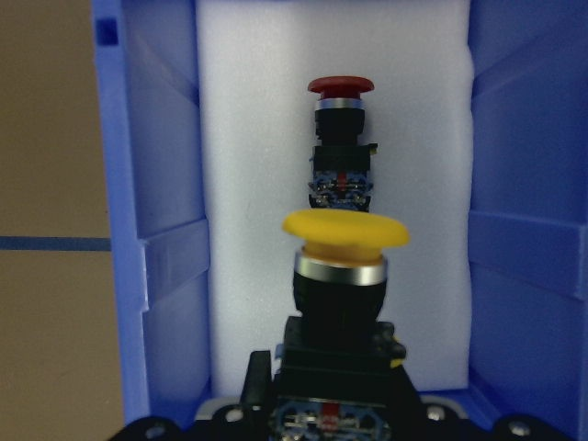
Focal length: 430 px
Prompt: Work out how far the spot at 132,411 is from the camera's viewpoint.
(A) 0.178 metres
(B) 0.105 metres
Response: (A) 0.178 metres

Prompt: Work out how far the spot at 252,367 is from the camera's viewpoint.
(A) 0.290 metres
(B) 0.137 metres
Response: (B) 0.137 metres

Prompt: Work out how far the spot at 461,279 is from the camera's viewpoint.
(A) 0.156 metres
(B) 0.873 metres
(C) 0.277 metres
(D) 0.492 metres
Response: (C) 0.277 metres

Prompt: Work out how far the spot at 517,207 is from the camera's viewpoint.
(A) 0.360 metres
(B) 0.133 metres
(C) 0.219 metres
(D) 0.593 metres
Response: (C) 0.219 metres

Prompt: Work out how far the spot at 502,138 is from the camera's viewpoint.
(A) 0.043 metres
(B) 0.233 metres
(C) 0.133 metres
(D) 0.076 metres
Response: (B) 0.233 metres

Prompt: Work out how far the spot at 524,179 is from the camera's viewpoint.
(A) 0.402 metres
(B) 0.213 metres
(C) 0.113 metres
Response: (B) 0.213 metres

